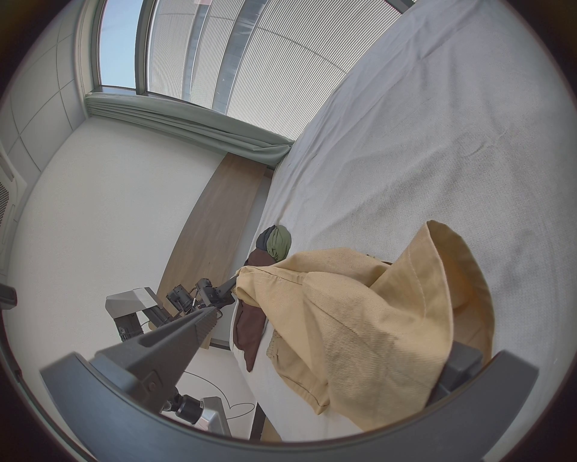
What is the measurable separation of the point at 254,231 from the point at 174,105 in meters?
1.252

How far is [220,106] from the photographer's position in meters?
1.000

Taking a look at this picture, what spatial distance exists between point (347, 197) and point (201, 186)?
1.187m

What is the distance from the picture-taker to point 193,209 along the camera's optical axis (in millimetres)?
994

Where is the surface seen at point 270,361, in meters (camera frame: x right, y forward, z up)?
(-0.043, 0.318, -0.326)

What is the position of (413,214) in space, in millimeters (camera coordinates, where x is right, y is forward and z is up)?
(153, 158, 20)

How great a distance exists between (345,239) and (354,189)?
0.102m

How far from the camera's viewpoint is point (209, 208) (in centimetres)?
104.2

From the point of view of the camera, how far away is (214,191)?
3.623 feet

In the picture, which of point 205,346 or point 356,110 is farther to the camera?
point 205,346

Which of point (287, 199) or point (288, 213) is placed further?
point (287, 199)

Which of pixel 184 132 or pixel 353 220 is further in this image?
pixel 184 132

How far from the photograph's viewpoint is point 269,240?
56.3cm

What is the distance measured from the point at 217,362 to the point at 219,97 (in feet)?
6.101

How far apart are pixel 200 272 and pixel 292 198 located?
0.727m

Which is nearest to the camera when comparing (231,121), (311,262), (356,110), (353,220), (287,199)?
(311,262)

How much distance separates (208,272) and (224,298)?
61.3 cm

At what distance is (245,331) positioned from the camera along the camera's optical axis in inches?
18.19

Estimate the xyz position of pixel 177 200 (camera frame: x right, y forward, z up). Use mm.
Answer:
(-826, 1001, 226)

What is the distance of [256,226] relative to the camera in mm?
1159

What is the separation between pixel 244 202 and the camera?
1180mm

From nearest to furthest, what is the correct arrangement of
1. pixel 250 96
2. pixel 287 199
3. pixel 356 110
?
1. pixel 356 110
2. pixel 287 199
3. pixel 250 96

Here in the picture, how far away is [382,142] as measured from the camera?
242 millimetres
